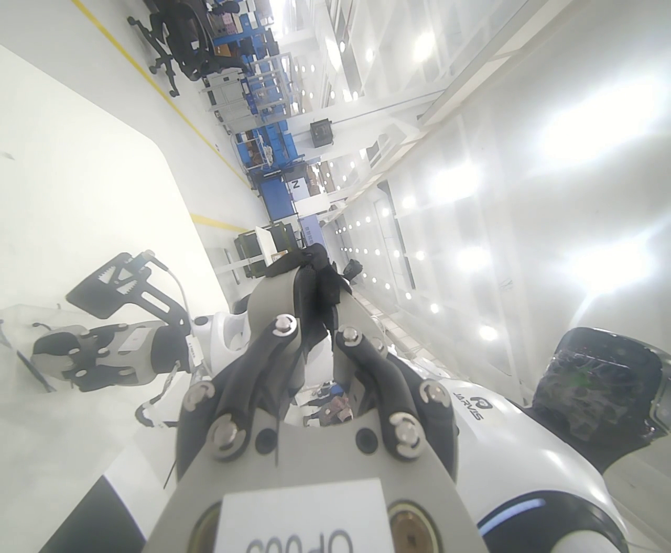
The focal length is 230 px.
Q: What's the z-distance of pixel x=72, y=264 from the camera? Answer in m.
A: Its depth is about 0.34 metres.
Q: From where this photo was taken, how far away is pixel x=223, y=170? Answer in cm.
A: Somewhere near 394 centimetres.
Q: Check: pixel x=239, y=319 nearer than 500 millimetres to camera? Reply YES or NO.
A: YES
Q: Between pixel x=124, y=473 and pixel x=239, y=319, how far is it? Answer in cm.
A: The distance is about 74 centimetres.
